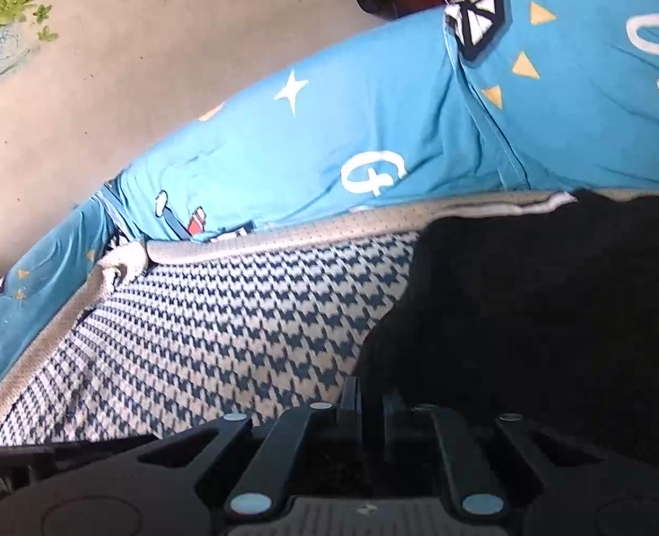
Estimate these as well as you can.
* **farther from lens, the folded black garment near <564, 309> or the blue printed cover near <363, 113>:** the blue printed cover
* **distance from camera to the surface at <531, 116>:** 25.4 centimeters
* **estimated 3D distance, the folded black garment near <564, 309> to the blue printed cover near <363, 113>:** 26.1 centimeters
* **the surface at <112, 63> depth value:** 93.4 centimeters
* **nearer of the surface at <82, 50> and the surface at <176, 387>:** the surface at <176, 387>
